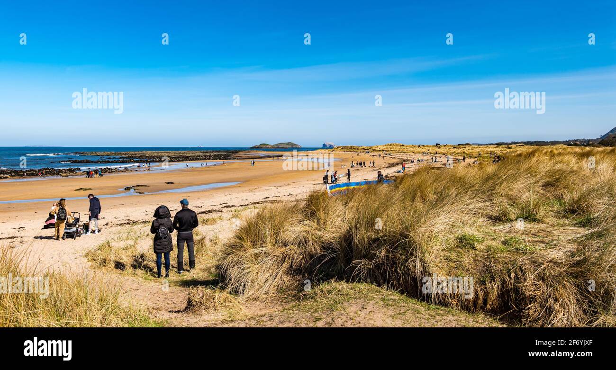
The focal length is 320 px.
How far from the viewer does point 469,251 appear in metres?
4.98

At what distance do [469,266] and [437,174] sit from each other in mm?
5967

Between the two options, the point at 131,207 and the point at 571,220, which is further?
the point at 131,207

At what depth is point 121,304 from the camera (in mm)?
4254

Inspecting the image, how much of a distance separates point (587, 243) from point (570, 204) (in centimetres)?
352

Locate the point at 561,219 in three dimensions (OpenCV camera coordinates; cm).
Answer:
(539, 72, 670)

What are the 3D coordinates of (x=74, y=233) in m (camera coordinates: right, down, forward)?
(-8.98, 1.86, 12.12)

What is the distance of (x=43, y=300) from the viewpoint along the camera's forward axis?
12.2 feet

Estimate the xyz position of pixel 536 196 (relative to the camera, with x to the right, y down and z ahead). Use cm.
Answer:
(565, 28, 780)

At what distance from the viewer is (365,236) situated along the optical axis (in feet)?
19.0

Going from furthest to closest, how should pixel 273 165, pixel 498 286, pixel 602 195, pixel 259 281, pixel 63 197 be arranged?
pixel 273 165 > pixel 63 197 > pixel 602 195 > pixel 259 281 > pixel 498 286

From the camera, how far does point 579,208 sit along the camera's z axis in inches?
282

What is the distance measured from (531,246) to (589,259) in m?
0.84

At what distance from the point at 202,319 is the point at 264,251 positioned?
1.92 m

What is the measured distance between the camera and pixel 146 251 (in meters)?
9.78

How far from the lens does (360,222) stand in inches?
238

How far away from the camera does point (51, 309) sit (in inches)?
144

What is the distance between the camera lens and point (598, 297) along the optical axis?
3904 mm

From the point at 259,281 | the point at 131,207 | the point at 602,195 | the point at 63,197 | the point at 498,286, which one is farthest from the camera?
the point at 63,197

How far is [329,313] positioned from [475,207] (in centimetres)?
442

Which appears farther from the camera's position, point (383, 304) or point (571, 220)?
point (571, 220)

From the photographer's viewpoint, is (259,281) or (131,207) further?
(131,207)
